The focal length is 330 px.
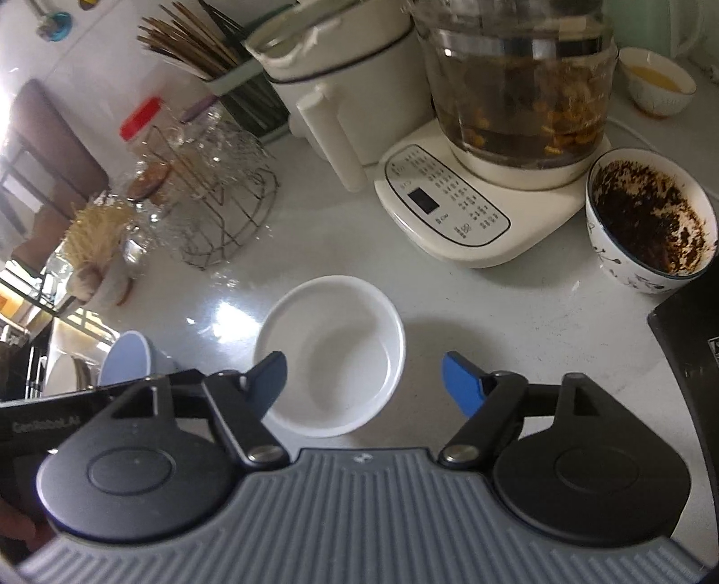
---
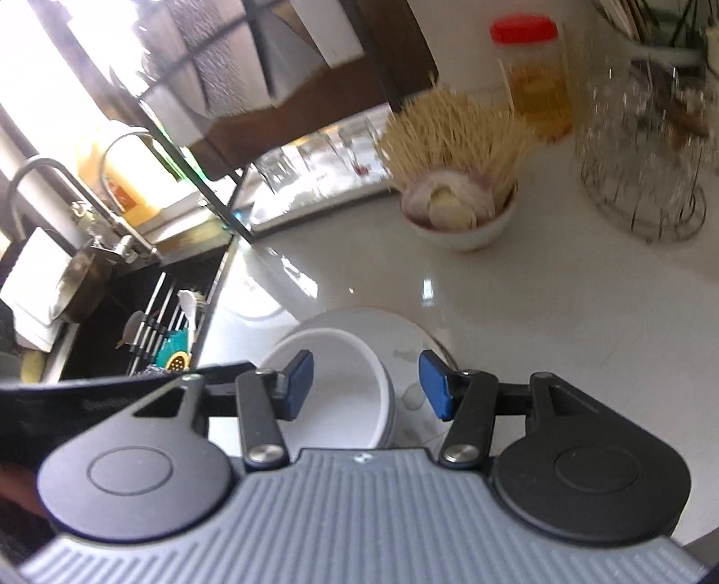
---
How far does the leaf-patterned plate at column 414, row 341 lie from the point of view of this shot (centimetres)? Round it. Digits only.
25
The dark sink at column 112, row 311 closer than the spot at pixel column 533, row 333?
No
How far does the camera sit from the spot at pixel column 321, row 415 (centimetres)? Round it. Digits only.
27
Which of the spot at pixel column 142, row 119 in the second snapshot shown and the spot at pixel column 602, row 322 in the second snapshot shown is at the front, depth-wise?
spot at pixel column 602, row 322 in the second snapshot shown
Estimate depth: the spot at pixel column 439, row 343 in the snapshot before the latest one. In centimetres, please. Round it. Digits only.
25
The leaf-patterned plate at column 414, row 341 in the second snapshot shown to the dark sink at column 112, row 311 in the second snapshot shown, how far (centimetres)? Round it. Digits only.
102
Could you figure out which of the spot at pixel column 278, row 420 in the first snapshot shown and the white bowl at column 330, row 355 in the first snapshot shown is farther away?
white bowl at column 330, row 355 in the first snapshot shown
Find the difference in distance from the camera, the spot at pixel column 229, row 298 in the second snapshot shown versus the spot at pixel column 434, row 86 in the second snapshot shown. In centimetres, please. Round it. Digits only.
7
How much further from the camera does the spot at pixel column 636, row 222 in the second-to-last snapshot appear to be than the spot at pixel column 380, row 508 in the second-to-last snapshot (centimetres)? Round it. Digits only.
17
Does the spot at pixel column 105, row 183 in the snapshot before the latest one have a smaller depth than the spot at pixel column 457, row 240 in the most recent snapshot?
No
